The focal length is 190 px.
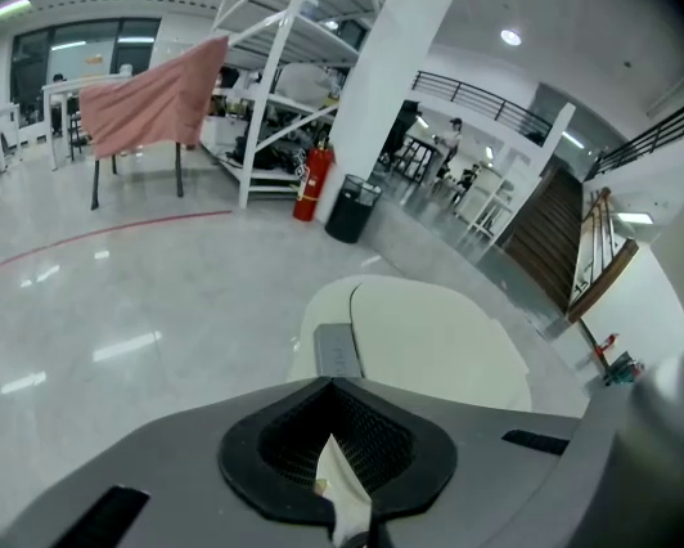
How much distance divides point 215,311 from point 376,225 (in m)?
0.953

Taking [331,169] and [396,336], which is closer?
[396,336]

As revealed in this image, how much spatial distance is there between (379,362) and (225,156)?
1441 millimetres

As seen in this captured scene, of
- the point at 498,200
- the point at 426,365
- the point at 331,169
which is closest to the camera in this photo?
the point at 426,365

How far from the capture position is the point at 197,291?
1.698 feet

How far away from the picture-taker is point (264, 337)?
50.9 cm

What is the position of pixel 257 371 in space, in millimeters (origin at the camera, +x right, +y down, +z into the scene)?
(-211, 246, 432)

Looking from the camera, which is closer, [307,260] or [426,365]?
[426,365]

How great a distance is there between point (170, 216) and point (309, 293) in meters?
0.756

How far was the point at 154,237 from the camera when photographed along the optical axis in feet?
1.912

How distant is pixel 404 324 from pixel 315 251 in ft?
2.644

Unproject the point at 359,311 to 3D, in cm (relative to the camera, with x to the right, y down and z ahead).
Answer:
(1.4, 3.1, 15.6)

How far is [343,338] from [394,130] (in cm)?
306.1

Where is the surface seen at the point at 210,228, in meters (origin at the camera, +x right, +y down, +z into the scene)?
(-0.586, -0.212, 0.755)

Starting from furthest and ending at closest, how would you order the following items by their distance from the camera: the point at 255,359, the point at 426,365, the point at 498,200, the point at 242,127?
the point at 498,200 → the point at 242,127 → the point at 255,359 → the point at 426,365

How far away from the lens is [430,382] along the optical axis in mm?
139

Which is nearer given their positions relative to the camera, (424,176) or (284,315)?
(284,315)

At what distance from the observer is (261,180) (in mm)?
1032

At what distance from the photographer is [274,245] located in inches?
33.23

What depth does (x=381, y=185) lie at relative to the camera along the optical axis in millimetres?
1400

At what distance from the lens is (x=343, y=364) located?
0.403 feet

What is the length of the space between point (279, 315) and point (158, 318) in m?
0.360

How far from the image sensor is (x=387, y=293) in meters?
0.183
